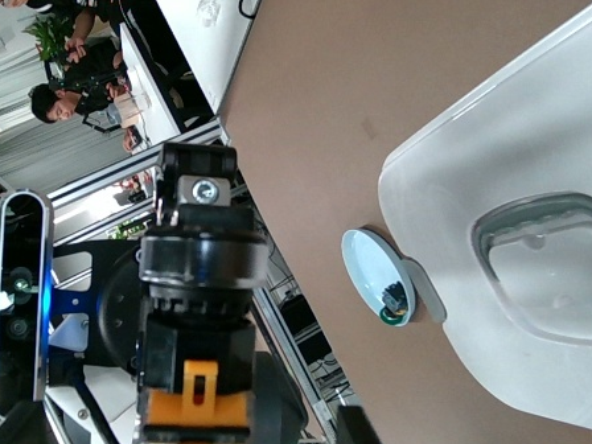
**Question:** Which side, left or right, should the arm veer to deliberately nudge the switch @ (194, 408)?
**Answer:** left

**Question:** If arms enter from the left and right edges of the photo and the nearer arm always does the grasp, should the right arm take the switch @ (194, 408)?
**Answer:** no

